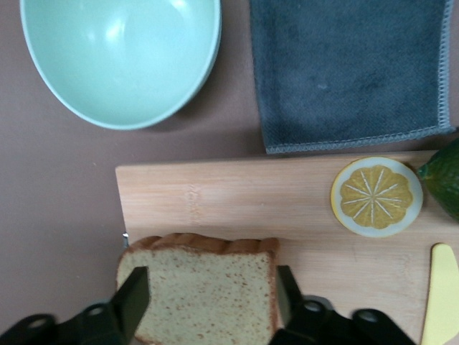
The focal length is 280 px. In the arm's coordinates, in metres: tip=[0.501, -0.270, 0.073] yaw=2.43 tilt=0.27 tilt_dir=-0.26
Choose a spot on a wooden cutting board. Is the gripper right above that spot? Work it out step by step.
Wooden cutting board: at (237, 198)
Going straight down, the gripper lands at: (236, 228)
Error right in the image ≈ 0.001 m
Error up in the image ≈ 0.026 m
Image right, in the arm's axes = (cos(yaw), sin(yaw)) = (cos(2.43), sin(2.43)) = (-0.757, 0.653)
Image up, in the arm's axes = (-sin(yaw), cos(yaw)) = (-0.653, -0.757)
Move = error right * image right + error up * image up = 0.001 * (-0.757, 0.653) + 0.026 * (-0.653, -0.757) = (-0.018, -0.019) m
New position = tip + move = (0.501, -0.270) + (-0.018, -0.019) = (0.483, -0.289) m
Distance to move = sqrt((-0.018)^2 + (-0.019)^2) = 0.026 m
Lined up (within 0.02 m)? 0.026 >= 0.02, so no
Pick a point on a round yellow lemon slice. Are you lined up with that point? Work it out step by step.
Round yellow lemon slice: at (376, 196)
Going straight down, the gripper lands at: (236, 228)
Error right in the image ≈ 0.101 m
Error up in the image ≈ 0.034 m
Image right, in the arm's axes = (cos(yaw), sin(yaw)) = (cos(2.43), sin(2.43)) = (-0.757, 0.653)
Image up, in the arm's axes = (-sin(yaw), cos(yaw)) = (-0.653, -0.757)
Move = error right * image right + error up * image up = 0.101 * (-0.757, 0.653) + 0.034 * (-0.653, -0.757) = (-0.099, 0.040) m
New position = tip + move = (0.501, -0.270) + (-0.099, 0.040) = (0.402, -0.230) m
Distance to move = sqrt((-0.099)^2 + 0.040^2) = 0.107 m
Lined up (within 0.02 m)? 0.107 >= 0.02, so no
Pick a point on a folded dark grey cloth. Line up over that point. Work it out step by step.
Folded dark grey cloth: at (352, 71)
Going straight down, the gripper lands at: (236, 228)
Error right in the image ≈ 0.080 m
Error up in the image ≈ 0.119 m
Image right, in the arm's axes = (cos(yaw), sin(yaw)) = (cos(2.43), sin(2.43)) = (-0.757, 0.653)
Image up, in the arm's axes = (-sin(yaw), cos(yaw)) = (-0.653, -0.757)
Move = error right * image right + error up * image up = 0.080 * (-0.757, 0.653) + 0.119 * (-0.653, -0.757) = (-0.138, -0.038) m
New position = tip + move = (0.501, -0.270) + (-0.138, -0.038) = (0.363, -0.308) m
Distance to move = sqrt((-0.138)^2 + (-0.038)^2) = 0.143 m
Lined up before the move (within 0.02 m)? 0.143 >= 0.02, so no
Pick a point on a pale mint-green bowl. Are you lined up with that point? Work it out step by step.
Pale mint-green bowl: at (118, 57)
Going straight down, the gripper lands at: (236, 228)
Error right in the image ≈ -0.091 m
Error up in the image ≈ 0.134 m
Image right, in the arm's axes = (cos(yaw), sin(yaw)) = (cos(2.43), sin(2.43)) = (-0.757, 0.653)
Image up, in the arm's axes = (-sin(yaw), cos(yaw)) = (-0.653, -0.757)
Move = error right * image right + error up * image up = -0.091 * (-0.757, 0.653) + 0.134 * (-0.653, -0.757) = (-0.019, -0.161) m
New position = tip + move = (0.501, -0.270) + (-0.019, -0.161) = (0.482, -0.431) m
Distance to move = sqrt((-0.019)^2 + (-0.161)^2) = 0.162 m
Lined up (within 0.02 m)? 0.162 >= 0.02, so no
